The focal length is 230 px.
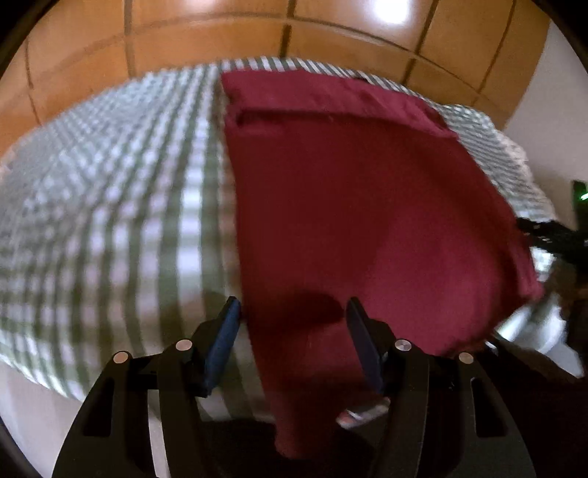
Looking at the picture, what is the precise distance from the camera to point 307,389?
10.5 cm

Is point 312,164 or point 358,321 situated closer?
point 358,321

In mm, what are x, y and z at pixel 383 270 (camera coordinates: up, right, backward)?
(-16, 61, -146)

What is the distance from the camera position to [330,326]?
122 millimetres

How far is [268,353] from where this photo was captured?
4.42 inches

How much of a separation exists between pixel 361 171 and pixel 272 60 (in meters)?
0.411

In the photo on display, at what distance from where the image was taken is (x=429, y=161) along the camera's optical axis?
23.6cm

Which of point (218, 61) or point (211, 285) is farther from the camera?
point (218, 61)

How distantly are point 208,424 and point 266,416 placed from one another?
0.033m

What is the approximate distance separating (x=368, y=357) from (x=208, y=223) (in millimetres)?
126

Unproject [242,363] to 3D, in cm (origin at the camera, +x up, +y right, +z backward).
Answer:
(-6.3, -2.8, -10.9)

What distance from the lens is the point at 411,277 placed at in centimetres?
14.6

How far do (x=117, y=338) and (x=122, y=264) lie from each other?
0.162 feet

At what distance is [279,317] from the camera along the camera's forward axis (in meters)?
0.121

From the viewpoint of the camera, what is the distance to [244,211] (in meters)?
0.157

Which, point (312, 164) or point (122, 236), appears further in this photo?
point (312, 164)

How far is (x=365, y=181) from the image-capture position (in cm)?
19.2

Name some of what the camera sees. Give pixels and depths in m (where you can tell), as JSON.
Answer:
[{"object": "maroon garment", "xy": [360, 206], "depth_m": 0.174}, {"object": "green-and-white checked bedsheet", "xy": [110, 191], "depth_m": 0.152}, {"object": "green light", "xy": [583, 197]}]
